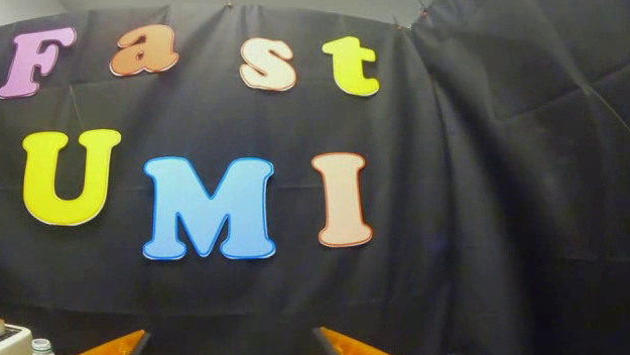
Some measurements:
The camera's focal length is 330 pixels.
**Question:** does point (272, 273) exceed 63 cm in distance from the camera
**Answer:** yes

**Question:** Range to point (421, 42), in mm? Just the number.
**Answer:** 1112

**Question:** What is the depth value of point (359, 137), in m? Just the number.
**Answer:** 1.002

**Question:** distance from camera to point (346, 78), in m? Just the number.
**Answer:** 1.058

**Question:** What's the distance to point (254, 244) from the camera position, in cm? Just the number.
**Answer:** 83.3

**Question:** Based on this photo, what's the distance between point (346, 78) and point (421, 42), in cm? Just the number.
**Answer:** 37.7

